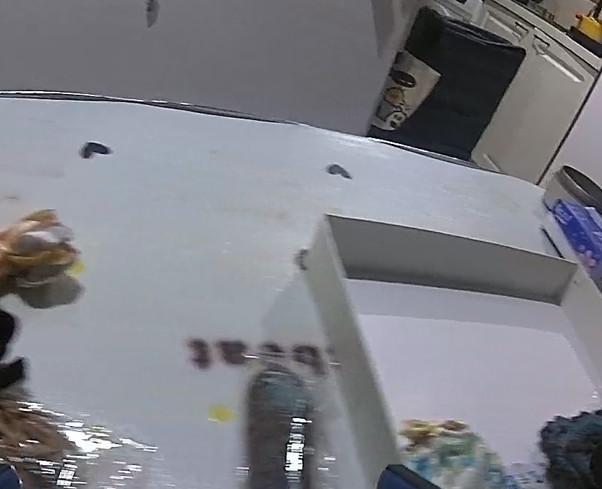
the spot at <47, 87> range from camera (meters) = 1.11
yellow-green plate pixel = no yellow-green plate in view
the tray near <345, 322> to the spot at <345, 6> straight line (meters) = 1.03
